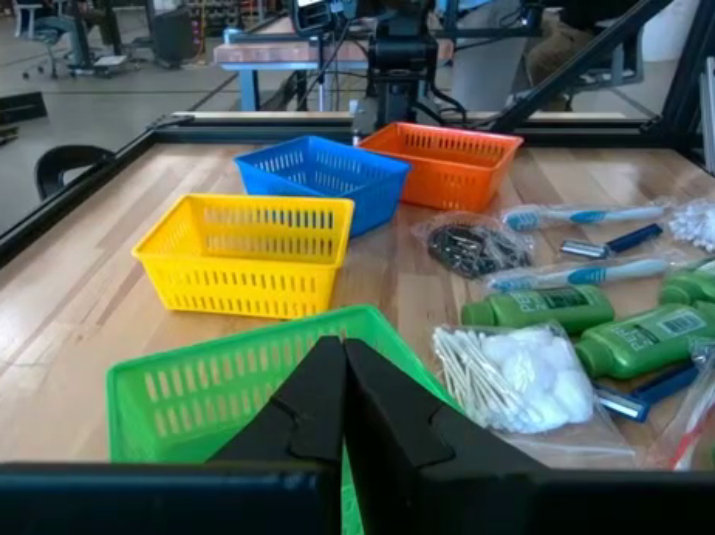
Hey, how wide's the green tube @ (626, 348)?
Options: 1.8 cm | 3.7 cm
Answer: 3.7 cm
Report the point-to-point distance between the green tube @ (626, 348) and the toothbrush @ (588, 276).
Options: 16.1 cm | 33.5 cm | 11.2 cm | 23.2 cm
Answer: 11.2 cm
